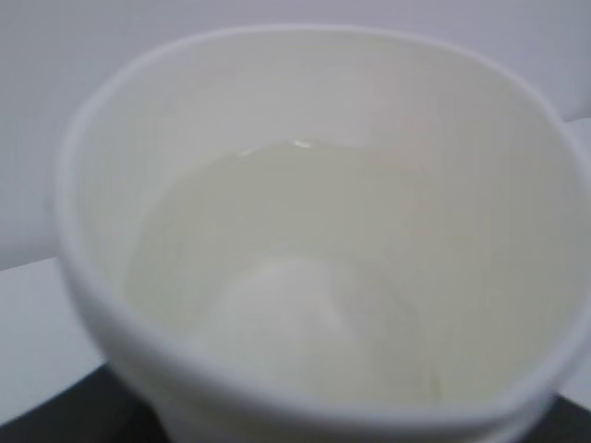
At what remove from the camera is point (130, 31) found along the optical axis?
30.2 centimetres

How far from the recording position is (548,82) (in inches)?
22.81

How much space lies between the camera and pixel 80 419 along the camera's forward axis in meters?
0.067

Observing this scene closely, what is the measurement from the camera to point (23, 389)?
0.240 meters

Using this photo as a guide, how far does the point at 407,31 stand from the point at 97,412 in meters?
0.420

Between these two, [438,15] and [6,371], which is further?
[438,15]

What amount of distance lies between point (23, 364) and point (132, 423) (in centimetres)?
23.4

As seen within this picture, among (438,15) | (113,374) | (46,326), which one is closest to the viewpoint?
(113,374)

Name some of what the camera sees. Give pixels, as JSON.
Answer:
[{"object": "water", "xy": [277, 277]}]

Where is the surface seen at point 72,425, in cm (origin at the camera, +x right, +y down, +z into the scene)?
(-3.2, 3.1, 6.5)

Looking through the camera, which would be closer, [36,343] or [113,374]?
[113,374]

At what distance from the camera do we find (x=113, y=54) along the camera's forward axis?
30.5 cm

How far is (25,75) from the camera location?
0.938 feet

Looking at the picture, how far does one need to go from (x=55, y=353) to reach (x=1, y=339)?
37mm

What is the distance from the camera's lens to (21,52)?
0.277 m

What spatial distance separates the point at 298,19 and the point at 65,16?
16.6 centimetres

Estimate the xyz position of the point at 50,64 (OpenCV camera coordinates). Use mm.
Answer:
(-155, -90, 289)

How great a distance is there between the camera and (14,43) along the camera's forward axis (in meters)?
0.273
